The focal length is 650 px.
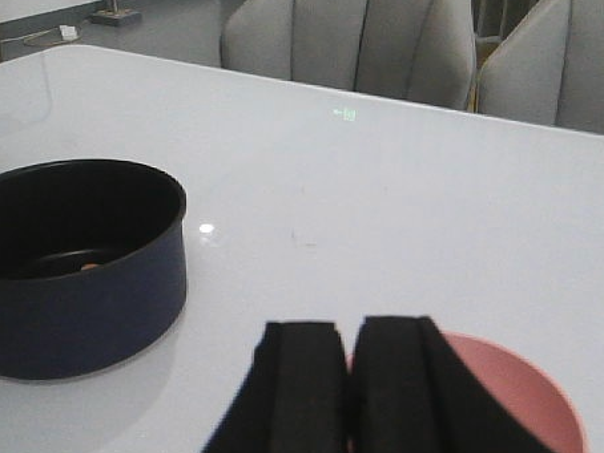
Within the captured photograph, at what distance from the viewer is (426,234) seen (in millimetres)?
605

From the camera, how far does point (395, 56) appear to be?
1181mm

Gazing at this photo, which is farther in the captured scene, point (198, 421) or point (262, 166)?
point (262, 166)

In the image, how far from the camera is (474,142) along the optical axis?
0.786 meters

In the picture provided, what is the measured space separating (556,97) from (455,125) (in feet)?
1.086

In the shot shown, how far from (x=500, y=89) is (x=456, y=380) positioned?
101.1cm

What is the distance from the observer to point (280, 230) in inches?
24.03

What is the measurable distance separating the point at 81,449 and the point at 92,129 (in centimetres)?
51.6

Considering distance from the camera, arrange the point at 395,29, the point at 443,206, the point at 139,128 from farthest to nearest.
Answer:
the point at 395,29 → the point at 139,128 → the point at 443,206

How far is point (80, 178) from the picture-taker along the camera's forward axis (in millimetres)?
544

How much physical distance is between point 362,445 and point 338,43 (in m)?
1.213

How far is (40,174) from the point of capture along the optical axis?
1.740 feet

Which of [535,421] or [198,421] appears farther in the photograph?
[198,421]

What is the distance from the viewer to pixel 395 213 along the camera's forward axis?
2.098ft

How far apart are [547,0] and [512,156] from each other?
438mm

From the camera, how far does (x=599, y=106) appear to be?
1.049 metres

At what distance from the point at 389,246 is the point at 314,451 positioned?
50.7cm

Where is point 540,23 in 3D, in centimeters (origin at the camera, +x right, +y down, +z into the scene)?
(38.5, -32.8, 102.8)

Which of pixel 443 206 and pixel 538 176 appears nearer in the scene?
pixel 443 206

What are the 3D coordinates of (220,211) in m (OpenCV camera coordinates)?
(-0.079, -0.014, 0.641)

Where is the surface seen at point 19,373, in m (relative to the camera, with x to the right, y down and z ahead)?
(-0.181, 0.094, 0.439)

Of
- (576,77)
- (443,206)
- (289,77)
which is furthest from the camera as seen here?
(289,77)

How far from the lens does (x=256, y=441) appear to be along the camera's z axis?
3.42 inches
